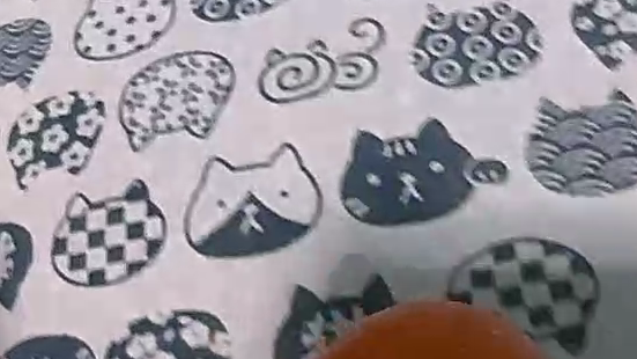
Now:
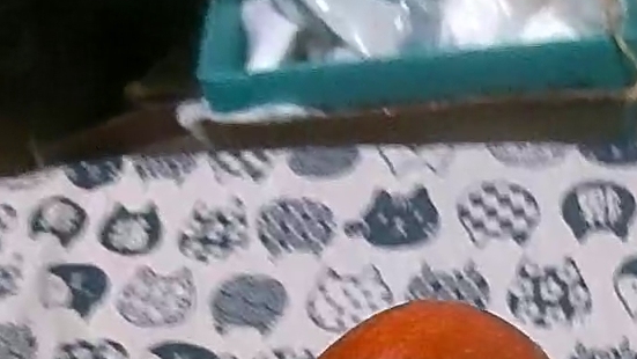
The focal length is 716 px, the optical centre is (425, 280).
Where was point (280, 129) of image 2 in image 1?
out of view
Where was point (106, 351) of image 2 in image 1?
out of view
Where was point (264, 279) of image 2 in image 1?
[25, 23]
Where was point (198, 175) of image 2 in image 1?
out of view
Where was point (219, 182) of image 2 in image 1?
out of view
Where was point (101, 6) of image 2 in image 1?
out of view
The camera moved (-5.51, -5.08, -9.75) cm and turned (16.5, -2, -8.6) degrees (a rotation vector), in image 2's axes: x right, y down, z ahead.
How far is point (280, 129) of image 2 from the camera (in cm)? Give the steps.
Match in image 1: out of view, so can't triangulate
Depth by eye: about 53.1 cm
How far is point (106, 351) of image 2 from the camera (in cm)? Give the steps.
Match in image 1: out of view, so can't triangulate
Depth by eye: about 33.9 cm
